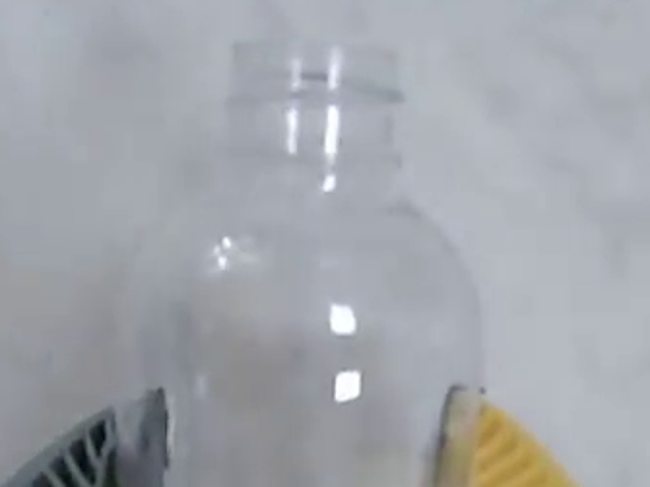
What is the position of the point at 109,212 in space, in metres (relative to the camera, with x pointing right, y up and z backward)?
(-0.037, 0.005, -0.149)

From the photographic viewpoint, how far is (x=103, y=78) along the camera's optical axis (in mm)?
150

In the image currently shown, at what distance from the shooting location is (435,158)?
14.4 cm

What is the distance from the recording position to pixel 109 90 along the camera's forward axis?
15.0 cm

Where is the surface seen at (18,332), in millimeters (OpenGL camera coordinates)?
(-54, -16, -151)

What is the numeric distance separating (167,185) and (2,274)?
3.4cm

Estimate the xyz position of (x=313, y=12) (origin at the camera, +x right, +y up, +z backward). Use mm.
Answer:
(-2, 38, -146)

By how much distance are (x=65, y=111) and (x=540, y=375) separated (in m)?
0.091

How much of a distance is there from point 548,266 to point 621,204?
0.014 m

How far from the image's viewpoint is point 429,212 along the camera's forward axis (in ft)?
0.471

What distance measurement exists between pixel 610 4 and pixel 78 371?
10.5 centimetres

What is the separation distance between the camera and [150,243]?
148mm

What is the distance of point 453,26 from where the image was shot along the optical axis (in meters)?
0.144

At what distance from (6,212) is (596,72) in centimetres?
10.0

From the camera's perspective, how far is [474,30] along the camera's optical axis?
144 millimetres

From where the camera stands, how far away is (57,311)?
0.492ft

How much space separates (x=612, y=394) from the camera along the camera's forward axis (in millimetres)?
140
